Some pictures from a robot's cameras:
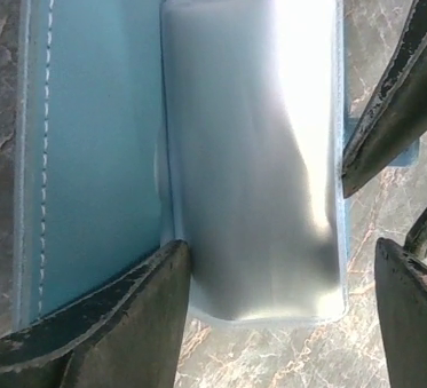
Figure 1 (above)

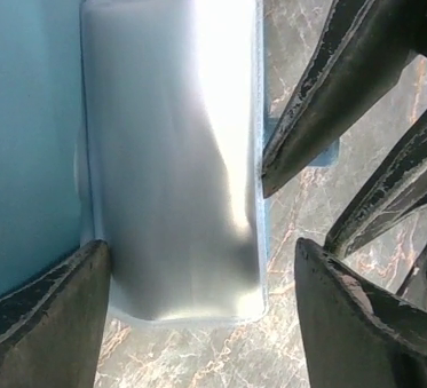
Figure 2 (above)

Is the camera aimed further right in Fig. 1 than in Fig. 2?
No.
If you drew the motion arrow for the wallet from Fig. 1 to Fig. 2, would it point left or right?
Left.
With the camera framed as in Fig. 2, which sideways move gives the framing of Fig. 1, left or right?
Left.
